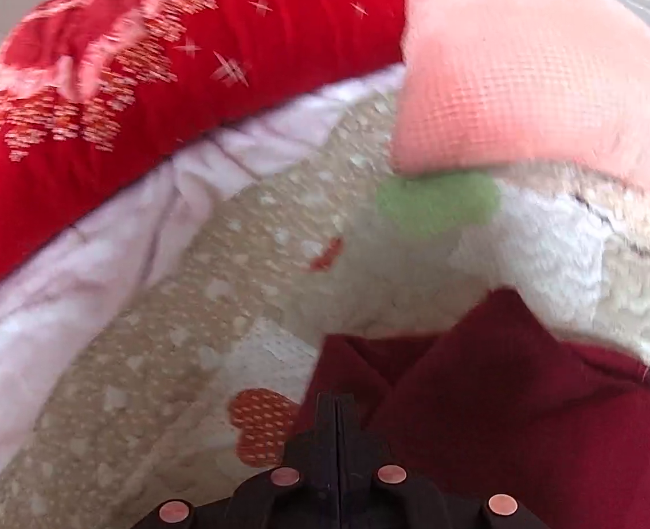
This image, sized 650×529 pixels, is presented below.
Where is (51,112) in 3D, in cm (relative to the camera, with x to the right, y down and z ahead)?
(-23.3, -14.3, 21.9)

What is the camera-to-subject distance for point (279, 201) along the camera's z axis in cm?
25.6

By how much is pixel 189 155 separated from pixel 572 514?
1.289 feet

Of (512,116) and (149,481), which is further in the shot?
(512,116)

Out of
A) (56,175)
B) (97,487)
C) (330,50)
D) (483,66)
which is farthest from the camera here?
(330,50)

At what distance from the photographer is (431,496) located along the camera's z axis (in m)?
0.062

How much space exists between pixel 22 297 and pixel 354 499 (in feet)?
1.143

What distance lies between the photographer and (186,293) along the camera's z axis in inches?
8.48

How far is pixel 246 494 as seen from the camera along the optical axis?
0.064 metres

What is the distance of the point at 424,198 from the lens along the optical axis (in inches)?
9.22

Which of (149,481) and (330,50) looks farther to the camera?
(330,50)

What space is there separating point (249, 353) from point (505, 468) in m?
0.139

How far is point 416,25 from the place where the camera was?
24.2cm

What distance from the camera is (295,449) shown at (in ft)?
0.275

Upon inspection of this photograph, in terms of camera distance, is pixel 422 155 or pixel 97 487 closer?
pixel 97 487

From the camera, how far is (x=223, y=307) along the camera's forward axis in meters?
0.204

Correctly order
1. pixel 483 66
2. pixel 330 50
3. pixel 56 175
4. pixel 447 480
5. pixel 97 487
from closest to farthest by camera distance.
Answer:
1. pixel 447 480
2. pixel 97 487
3. pixel 483 66
4. pixel 56 175
5. pixel 330 50

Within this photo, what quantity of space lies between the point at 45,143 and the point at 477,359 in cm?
35.6

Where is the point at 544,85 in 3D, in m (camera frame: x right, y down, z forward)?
(0.151, -0.131, 0.190)

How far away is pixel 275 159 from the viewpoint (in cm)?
29.5

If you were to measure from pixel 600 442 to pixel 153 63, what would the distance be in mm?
403

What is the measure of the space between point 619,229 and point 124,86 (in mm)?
415

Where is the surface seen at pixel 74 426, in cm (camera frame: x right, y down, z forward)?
(-15.6, 9.3, 16.2)
